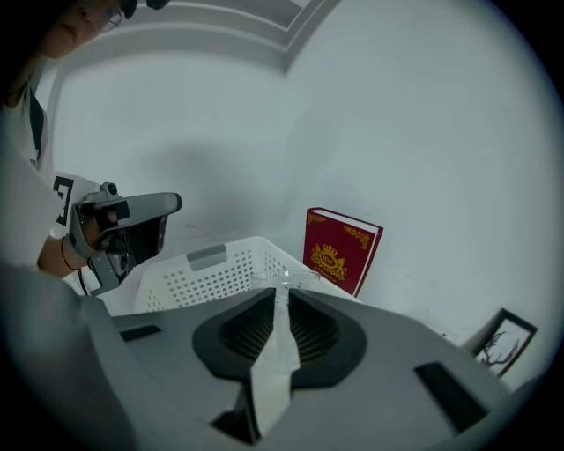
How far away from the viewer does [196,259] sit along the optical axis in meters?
0.228

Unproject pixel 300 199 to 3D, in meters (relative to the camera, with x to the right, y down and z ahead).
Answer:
(0.058, -0.087, 0.496)

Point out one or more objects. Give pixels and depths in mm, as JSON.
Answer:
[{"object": "white perforated basket", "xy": [211, 273], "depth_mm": 251}, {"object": "red book", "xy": [339, 248], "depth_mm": 262}]

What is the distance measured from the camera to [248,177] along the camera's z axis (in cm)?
48.2

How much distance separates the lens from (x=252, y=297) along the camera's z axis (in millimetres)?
85

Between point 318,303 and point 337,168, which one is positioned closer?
point 318,303

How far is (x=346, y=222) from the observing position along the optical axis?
0.813ft

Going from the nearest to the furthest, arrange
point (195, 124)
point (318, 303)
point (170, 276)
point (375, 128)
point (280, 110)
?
point (318, 303) < point (170, 276) < point (375, 128) < point (195, 124) < point (280, 110)

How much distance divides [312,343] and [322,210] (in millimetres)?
283

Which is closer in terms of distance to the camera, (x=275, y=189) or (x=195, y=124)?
(x=195, y=124)

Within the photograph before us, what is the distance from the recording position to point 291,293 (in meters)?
0.095

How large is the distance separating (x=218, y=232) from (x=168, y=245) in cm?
18.5

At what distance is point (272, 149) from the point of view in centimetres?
50.0

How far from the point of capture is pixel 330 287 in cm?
17.2

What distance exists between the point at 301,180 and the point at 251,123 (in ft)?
0.938

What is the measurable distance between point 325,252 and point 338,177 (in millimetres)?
211

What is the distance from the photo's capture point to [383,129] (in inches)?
8.78

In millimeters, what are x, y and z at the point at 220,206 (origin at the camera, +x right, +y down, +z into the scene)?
(-233, -58, 455)
